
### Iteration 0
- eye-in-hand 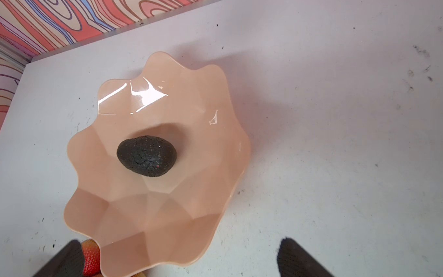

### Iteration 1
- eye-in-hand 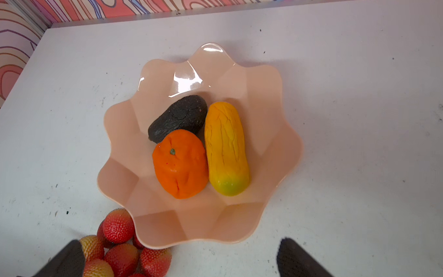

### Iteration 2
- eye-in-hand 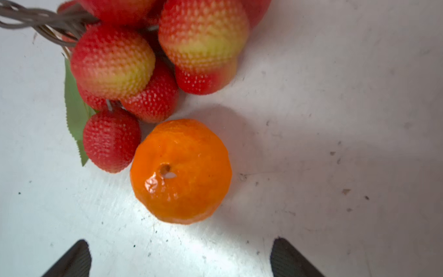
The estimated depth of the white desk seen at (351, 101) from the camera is 14cm.
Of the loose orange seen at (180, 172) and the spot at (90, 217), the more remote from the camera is the spot at (90, 217).
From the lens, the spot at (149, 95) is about 12cm away.
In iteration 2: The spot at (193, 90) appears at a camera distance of 13cm.
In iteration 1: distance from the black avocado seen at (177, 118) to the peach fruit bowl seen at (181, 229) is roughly 13cm
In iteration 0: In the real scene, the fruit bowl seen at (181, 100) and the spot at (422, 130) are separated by 25cm, point to point.
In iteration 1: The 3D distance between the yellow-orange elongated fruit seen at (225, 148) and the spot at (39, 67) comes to 54cm.
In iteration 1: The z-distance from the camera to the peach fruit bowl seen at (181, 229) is 25cm.
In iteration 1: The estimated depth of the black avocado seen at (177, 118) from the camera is 29cm.
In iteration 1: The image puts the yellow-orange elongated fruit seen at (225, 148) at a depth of 26cm.
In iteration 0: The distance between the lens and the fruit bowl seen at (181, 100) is 31cm.
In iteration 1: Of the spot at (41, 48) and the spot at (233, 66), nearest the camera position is the spot at (233, 66).
